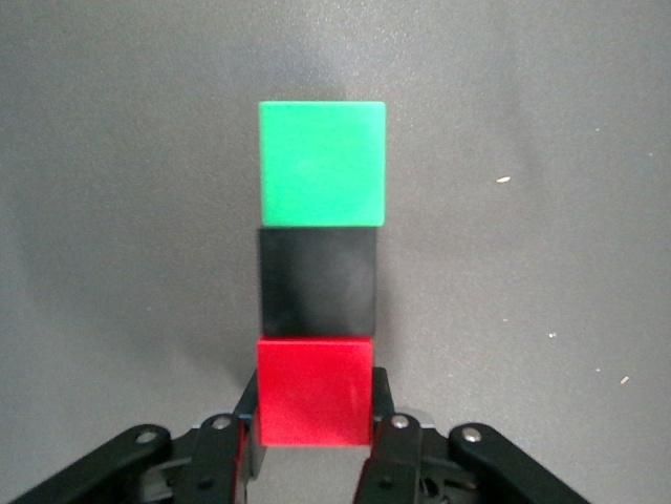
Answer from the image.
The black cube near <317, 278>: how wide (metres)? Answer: 0.037 m
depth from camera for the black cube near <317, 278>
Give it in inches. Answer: 5.0 in
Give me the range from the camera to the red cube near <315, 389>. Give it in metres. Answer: 0.127 m
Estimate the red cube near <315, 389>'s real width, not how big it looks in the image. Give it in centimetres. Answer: 3.6 cm
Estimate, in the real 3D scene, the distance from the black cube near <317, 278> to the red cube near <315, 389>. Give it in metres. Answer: 0.034 m
